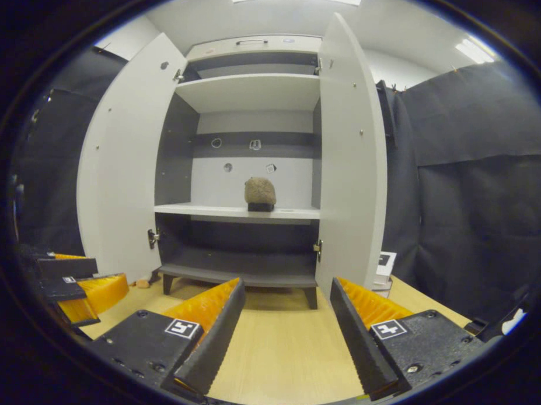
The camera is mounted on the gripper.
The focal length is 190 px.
the plush toy @ (258, 186) width, estimated (inches): 2.7
camera range to the plush toy @ (258, 186) (inches): 16.1
